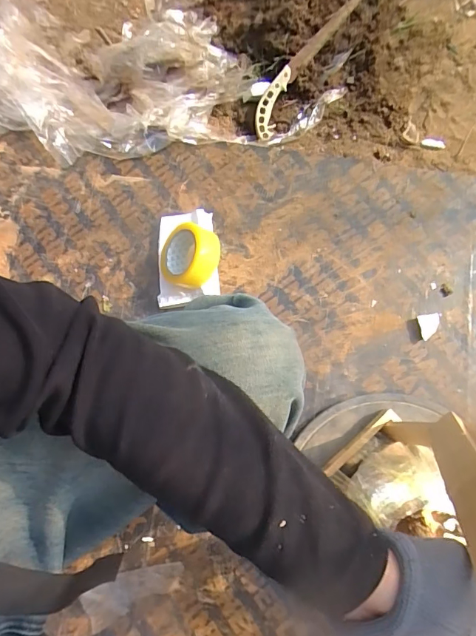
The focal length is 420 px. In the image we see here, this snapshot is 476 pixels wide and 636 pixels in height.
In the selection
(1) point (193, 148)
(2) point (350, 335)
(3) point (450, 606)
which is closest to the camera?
(3) point (450, 606)

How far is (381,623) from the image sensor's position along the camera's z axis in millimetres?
225

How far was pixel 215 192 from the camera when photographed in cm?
87.9

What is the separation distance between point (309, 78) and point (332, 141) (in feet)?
0.542

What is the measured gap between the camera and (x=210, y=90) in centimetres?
97.1

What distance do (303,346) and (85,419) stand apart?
599mm

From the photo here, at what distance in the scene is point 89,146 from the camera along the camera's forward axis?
0.872m

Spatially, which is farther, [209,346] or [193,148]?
[193,148]

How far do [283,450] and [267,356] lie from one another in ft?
0.219

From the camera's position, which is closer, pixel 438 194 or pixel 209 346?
pixel 209 346

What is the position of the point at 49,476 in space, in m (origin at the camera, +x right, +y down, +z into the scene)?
(-0.138, 0.116, 0.305)

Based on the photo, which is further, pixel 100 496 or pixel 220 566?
pixel 220 566

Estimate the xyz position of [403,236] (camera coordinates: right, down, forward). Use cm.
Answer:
(33.9, -16.8, 86.8)

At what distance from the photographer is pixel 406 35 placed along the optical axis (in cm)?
114.1

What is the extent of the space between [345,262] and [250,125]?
39.8 centimetres

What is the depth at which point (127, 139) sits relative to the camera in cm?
88.1

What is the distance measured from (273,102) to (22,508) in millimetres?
946

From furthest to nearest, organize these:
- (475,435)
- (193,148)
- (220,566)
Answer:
(193,148) > (220,566) > (475,435)

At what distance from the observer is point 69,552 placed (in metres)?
0.346

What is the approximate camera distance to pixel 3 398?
21.3cm

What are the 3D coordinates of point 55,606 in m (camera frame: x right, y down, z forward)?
(-0.152, 0.240, 0.347)

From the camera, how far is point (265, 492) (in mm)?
233

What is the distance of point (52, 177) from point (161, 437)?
812 millimetres
